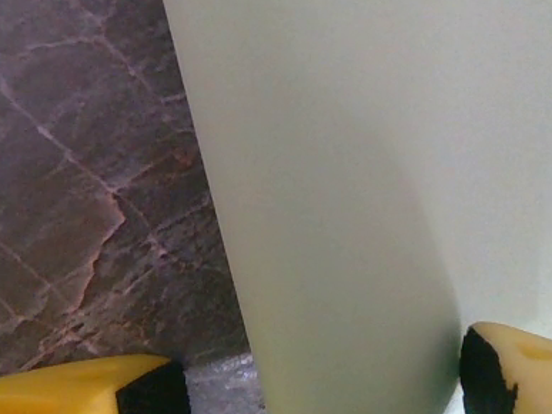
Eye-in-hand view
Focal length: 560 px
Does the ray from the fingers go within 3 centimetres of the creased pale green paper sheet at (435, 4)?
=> no
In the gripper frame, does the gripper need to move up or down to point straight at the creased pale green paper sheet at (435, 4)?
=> up
